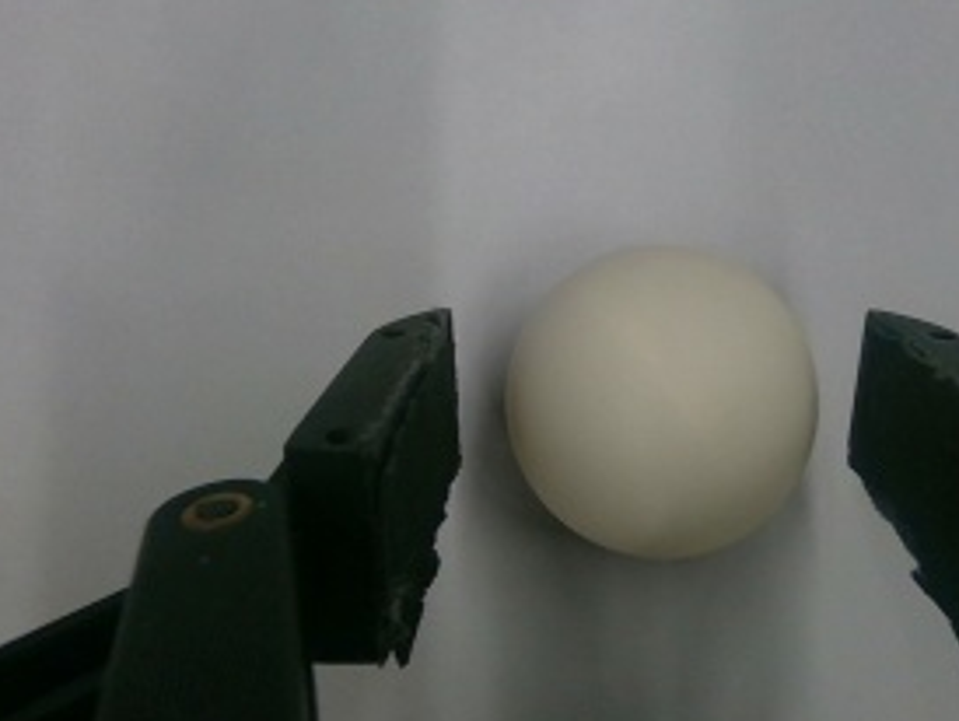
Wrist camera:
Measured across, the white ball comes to 3.6cm.
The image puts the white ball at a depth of 8.2cm.
